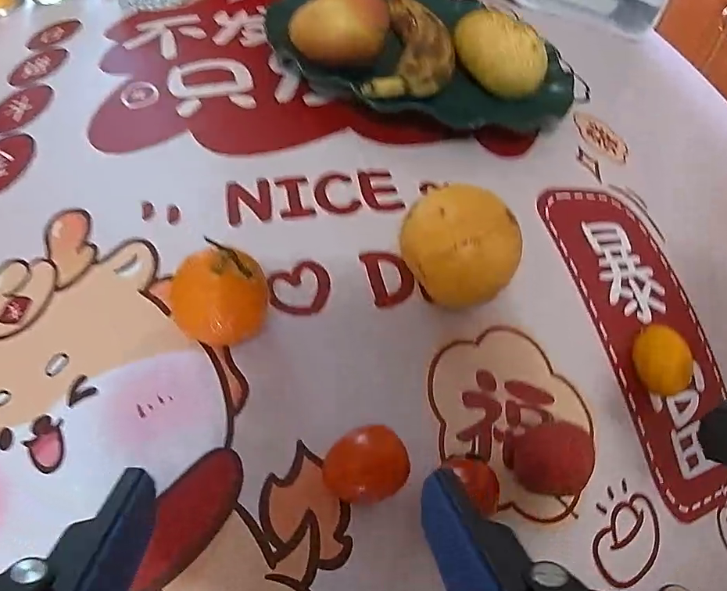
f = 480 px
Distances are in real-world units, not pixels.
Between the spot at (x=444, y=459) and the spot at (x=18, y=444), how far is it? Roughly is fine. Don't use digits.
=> eighteen centimetres
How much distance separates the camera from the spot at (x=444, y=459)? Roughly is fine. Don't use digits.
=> eighteen centimetres
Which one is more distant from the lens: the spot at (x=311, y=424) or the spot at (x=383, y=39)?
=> the spot at (x=383, y=39)
